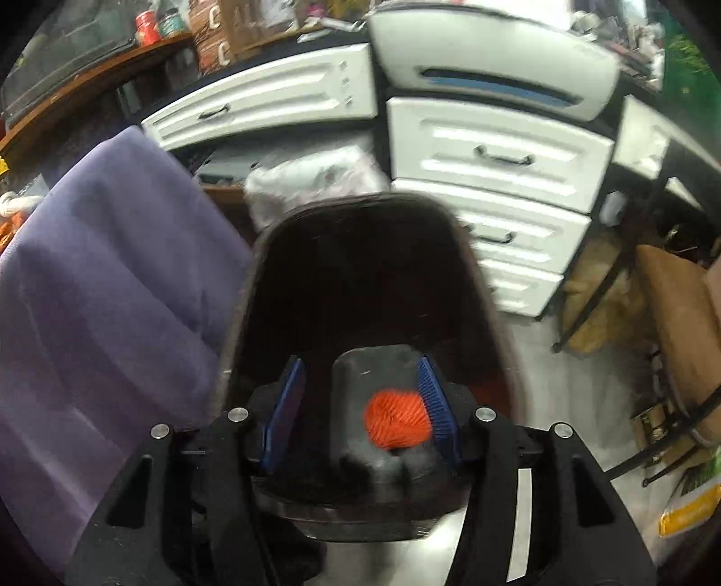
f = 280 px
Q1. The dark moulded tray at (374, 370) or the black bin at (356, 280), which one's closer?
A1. the black bin

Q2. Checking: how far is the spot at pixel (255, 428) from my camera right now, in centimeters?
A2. about 7.2 cm

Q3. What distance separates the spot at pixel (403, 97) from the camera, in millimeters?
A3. about 396 mm

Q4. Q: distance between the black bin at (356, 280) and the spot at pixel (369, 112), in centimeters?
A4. about 31.7 cm

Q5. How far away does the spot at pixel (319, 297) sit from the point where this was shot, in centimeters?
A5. about 38.9 cm

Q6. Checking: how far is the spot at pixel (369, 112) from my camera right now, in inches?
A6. about 17.0 in

